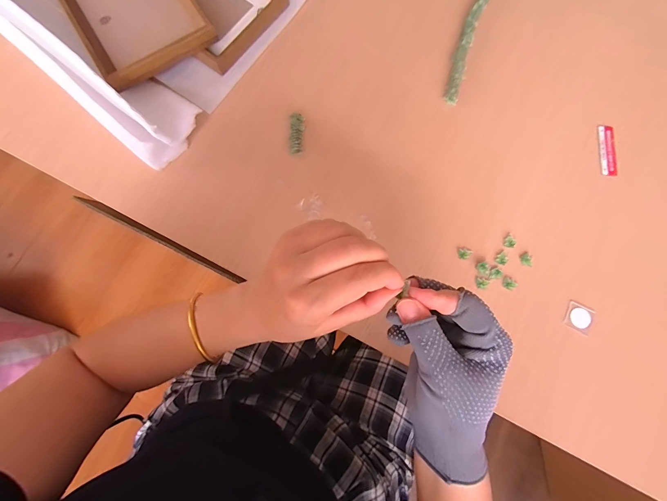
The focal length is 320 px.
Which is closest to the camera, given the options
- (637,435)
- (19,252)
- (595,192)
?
(637,435)

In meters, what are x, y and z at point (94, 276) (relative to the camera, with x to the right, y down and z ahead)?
(-0.825, 0.090, 1.115)

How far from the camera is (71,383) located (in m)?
0.28

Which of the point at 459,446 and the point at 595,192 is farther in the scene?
the point at 595,192

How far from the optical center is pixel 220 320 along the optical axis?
26.7cm

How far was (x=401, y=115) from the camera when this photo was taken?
1.408 feet

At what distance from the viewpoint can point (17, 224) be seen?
3.635ft

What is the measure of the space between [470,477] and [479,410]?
5.9 centimetres

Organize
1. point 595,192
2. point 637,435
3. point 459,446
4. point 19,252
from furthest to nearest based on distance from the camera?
point 19,252, point 595,192, point 637,435, point 459,446

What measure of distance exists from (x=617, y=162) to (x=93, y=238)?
1.39 m

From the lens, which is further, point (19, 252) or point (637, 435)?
point (19, 252)

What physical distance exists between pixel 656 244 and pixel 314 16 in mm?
530

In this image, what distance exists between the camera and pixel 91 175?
406 millimetres

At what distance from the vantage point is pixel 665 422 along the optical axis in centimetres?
35.4

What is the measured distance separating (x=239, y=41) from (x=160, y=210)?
245mm

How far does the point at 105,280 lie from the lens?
111.2cm

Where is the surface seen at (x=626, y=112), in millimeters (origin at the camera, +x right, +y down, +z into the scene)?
(386, -182, 426)

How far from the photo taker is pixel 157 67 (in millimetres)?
404

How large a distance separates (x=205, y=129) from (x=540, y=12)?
1.682 ft

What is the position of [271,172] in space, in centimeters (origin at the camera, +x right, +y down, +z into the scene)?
(-7.8, -9.9, 40.7)

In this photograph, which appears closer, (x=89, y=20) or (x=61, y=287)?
(x=89, y=20)

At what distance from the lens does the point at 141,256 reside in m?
1.11

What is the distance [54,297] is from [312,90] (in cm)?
122.6
